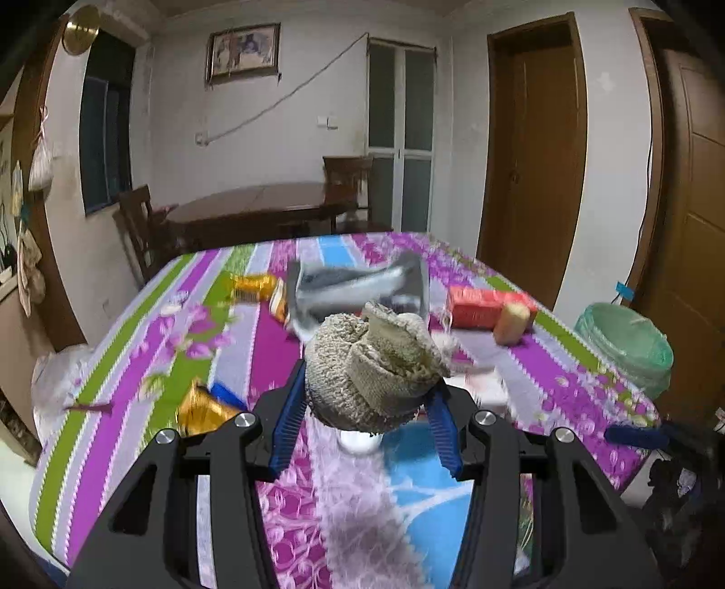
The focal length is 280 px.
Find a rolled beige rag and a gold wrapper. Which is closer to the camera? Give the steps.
Rolled beige rag: at (374, 369), depth ~ 8.4 cm
Gold wrapper: at (202, 410), depth ~ 18.5 cm
Compare the depths: 8.4 < 18.5
Answer: rolled beige rag
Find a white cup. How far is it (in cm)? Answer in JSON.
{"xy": [358, 442], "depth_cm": 20.8}
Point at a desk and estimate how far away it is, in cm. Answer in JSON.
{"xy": [567, 363], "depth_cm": 27.9}
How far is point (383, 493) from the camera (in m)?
0.167
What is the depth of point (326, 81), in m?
1.677
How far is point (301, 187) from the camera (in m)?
1.651
